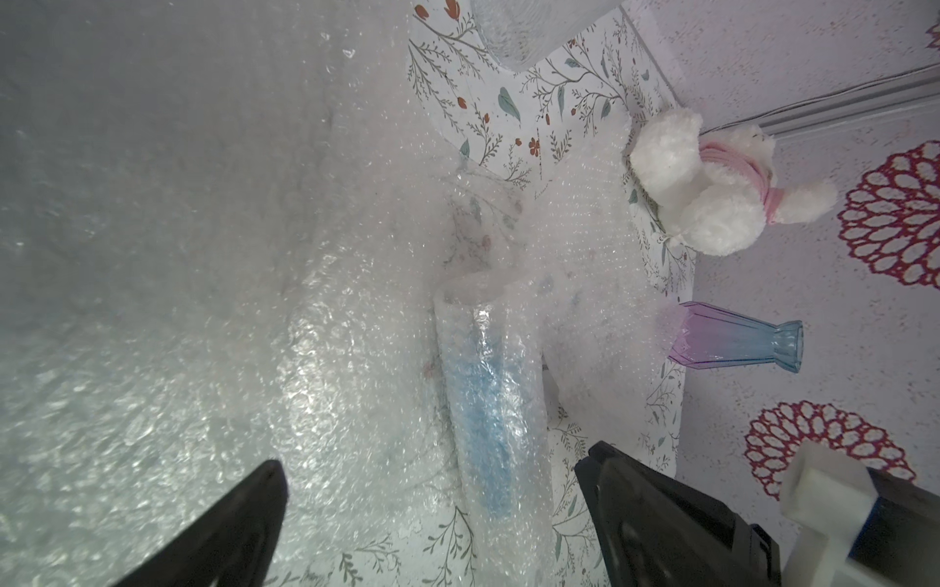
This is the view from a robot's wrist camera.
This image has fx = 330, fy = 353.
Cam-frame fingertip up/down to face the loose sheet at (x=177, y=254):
Up.
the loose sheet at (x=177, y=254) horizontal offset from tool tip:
Left: 0.123 m.
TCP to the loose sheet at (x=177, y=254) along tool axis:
0.079 m.
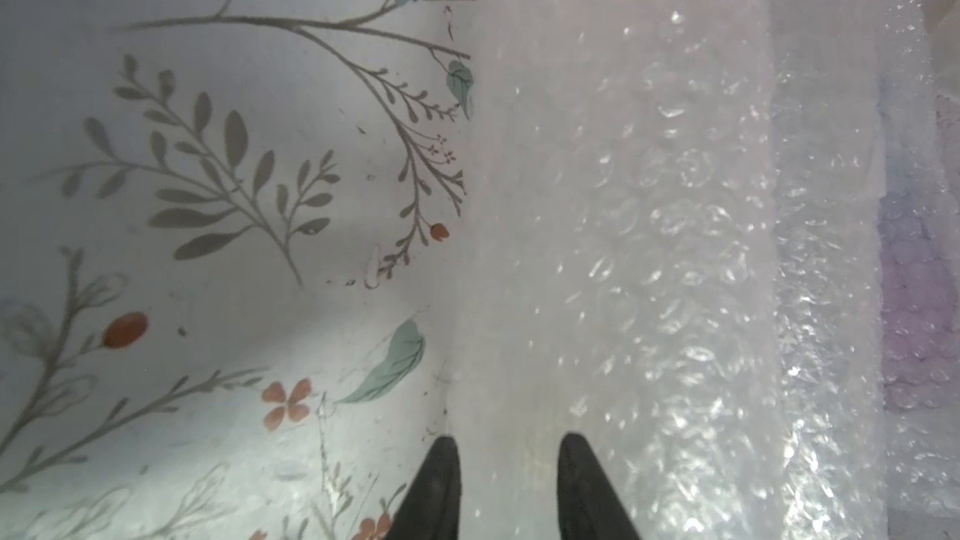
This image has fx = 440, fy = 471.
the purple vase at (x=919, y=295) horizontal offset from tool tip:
Right: 0.174 m.
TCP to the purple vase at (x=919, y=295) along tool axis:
0.090 m.
